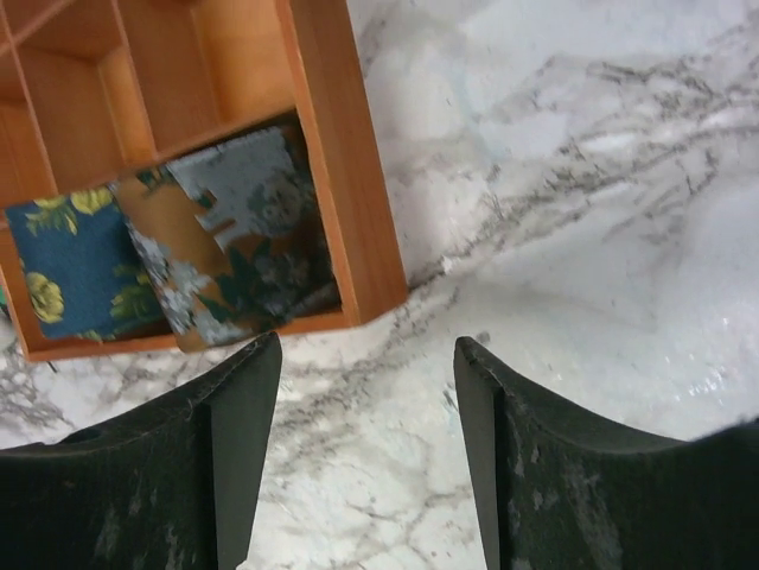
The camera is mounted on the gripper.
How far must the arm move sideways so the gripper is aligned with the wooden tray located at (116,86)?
Left 15.4 cm
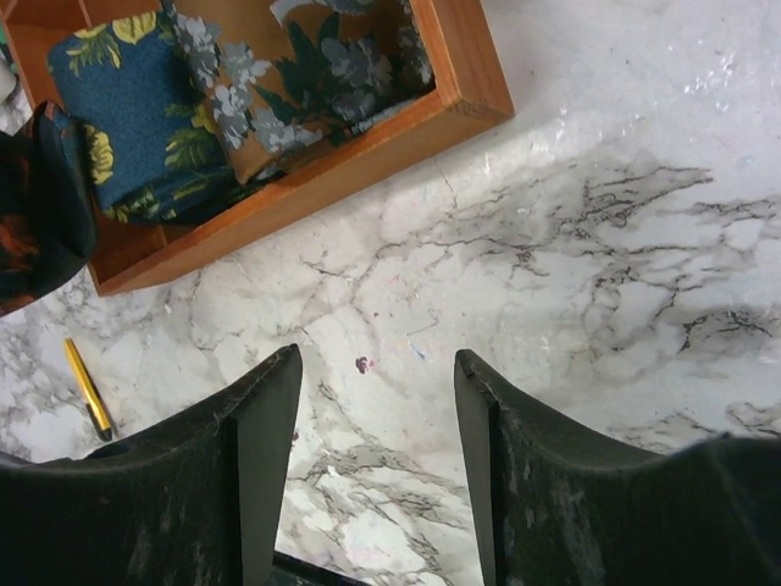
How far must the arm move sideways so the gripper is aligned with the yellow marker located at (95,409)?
Left 26.0 cm
